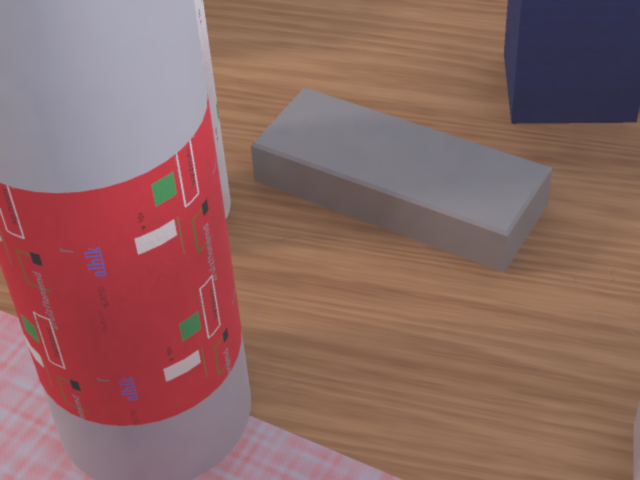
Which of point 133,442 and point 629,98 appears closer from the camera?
point 133,442

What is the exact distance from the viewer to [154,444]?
0.426 metres

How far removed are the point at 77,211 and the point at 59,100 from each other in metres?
0.040

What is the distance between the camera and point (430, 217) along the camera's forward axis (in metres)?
0.515

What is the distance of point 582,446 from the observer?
45.1 cm

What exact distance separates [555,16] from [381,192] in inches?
4.47

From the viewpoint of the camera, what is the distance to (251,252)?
1.743 ft

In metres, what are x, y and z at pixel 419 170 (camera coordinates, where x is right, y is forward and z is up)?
(0.044, 0.527, 0.031)

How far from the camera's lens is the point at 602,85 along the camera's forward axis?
56.5cm

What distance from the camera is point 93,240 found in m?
0.352

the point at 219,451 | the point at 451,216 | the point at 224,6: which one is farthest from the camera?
the point at 224,6

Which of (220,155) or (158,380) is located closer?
(158,380)

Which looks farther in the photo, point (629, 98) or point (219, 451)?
point (629, 98)

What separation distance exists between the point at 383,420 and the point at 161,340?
0.366 feet

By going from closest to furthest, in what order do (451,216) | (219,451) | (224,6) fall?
(219,451) < (451,216) < (224,6)

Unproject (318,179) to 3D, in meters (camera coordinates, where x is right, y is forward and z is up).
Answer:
(-0.001, 0.537, 0.027)

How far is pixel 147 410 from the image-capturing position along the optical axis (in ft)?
1.351

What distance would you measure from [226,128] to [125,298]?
0.233 metres

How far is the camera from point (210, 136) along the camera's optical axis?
1.213 ft

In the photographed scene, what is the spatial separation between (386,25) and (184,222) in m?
0.312

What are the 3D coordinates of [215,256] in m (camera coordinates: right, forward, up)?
(-0.034, 0.392, -0.005)

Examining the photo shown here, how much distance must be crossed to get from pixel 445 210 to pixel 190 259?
0.162 meters

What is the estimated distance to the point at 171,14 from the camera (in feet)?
1.073
